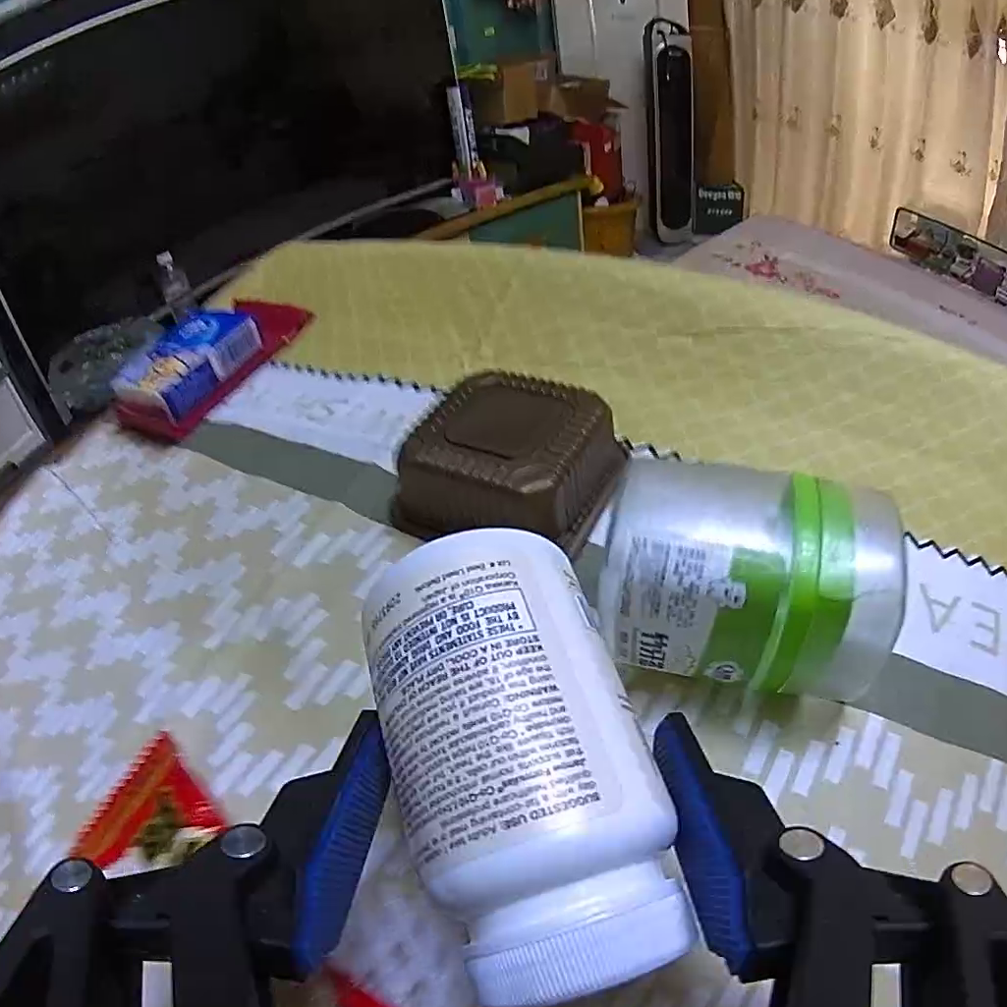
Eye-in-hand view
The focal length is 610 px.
**For my lab report, what is the width of the white pill bottle?**
About 4.2cm

**What's the camera depth reading for the brown box at pixel (512, 451)?**
About 18.2cm

